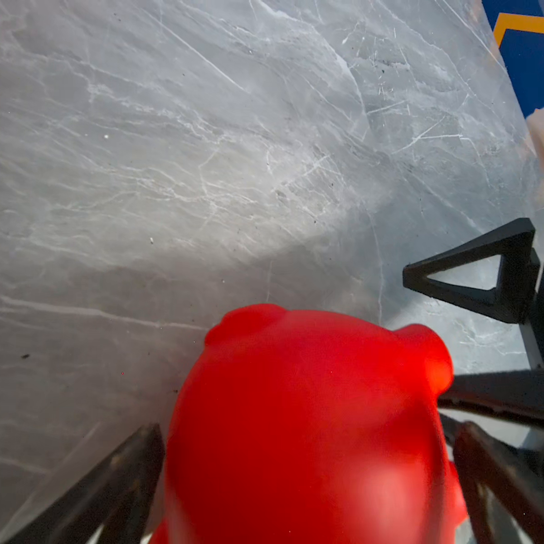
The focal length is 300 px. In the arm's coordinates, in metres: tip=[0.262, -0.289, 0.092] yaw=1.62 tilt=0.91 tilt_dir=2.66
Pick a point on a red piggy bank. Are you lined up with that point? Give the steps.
Red piggy bank: at (307, 454)
Going straight down, the gripper lands at: (311, 439)
Gap right in the picture ≈ -0.009 m
Gap up in the picture ≈ -0.001 m
Picture right, in the arm's axes = (cos(yaw), sin(yaw)) = (cos(1.62), sin(1.62)) = (-0.049, 0.999)
Picture up, in the arm's axes = (-sin(yaw), cos(yaw)) = (-0.999, -0.049)
Move = gap right × picture right + gap up × picture up = -0.009 × (-0.049, 0.999) + (-0.001) × (-0.999, -0.049) = (0.001, -0.009) m
Goal = tip + move = (0.262, -0.289) + (0.001, -0.009) = (0.263, -0.298) m
Length of the move = √(0.001² + (-0.009)²) = 0.009 m
Lined up (within 0.02 m)? 0.009 < 0.02, so yes
